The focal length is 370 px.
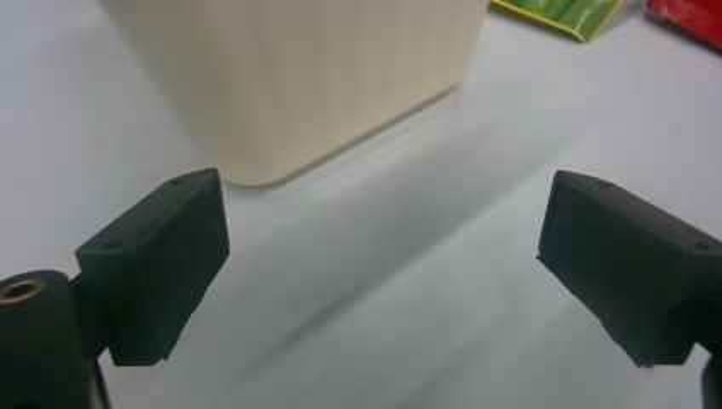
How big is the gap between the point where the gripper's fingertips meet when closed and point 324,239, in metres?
0.043

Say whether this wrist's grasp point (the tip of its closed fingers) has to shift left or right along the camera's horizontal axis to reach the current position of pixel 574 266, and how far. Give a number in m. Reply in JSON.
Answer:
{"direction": "right", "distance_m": 0.043}

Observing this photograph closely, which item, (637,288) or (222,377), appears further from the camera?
(222,377)

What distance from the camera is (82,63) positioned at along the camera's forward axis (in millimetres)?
213

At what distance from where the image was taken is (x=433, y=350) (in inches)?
4.65

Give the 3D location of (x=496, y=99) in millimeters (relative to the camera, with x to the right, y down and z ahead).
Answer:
(67, -52, 182)

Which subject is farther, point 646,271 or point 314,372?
point 314,372

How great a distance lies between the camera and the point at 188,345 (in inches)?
4.77

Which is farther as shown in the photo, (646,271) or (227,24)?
(227,24)

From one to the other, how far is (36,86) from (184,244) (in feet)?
0.672

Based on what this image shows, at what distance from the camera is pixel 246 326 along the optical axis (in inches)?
4.88

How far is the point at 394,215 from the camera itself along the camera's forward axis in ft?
0.482

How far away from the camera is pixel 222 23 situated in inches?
3.74

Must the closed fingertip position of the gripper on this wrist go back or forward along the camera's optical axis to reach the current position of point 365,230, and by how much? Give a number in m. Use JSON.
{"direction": "forward", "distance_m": 0.036}

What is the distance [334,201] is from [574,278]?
93 mm

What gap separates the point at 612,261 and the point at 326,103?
0.102 m

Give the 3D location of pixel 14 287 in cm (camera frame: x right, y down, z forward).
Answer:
(-5.8, 1.4, 6.2)

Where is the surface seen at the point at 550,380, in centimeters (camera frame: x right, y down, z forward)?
(5.8, 5.4, 11.2)

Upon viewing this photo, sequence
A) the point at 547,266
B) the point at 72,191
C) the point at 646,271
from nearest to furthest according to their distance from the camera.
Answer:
the point at 646,271, the point at 547,266, the point at 72,191

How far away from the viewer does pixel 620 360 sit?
0.116 meters

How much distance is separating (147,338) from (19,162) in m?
0.167

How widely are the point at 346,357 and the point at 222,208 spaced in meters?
0.062

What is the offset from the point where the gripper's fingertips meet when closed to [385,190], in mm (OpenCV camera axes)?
(6, -1, 46)

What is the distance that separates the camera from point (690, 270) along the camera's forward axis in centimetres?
5.9

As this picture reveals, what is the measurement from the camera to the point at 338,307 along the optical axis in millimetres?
127

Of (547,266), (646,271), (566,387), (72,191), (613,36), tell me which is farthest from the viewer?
(613,36)

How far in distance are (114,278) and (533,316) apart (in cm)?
12.0
